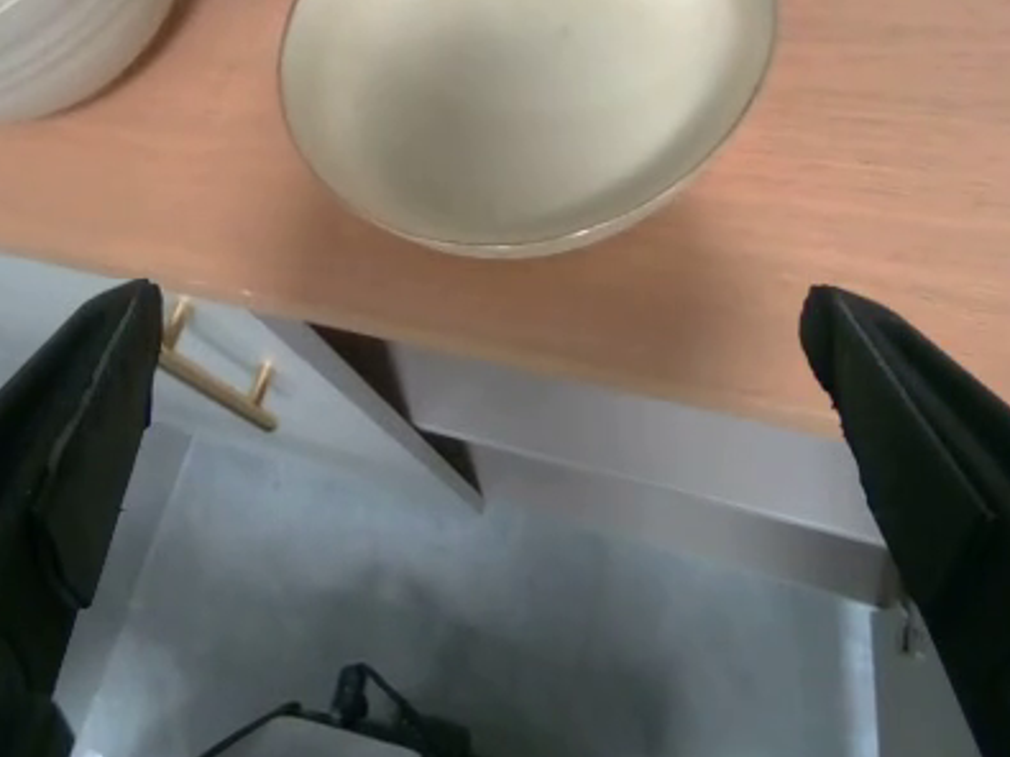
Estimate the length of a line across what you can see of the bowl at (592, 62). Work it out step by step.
Physical size ≈ 15.6 cm
Endpoints: (282, 62), (768, 62)
Size in pixels = 768 - 282 = 486 px
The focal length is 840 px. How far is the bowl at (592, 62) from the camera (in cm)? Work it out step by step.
Distance = focal length × physical size / size in pixels = 840 × 15.6 / 486 = 27.0 cm
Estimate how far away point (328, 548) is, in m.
1.016
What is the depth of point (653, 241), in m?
0.253
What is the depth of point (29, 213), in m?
0.317
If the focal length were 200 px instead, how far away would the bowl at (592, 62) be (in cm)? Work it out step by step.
Distance = focal length × physical size / size in pixels = 200 × 15.6 / 486 = 6.4 cm
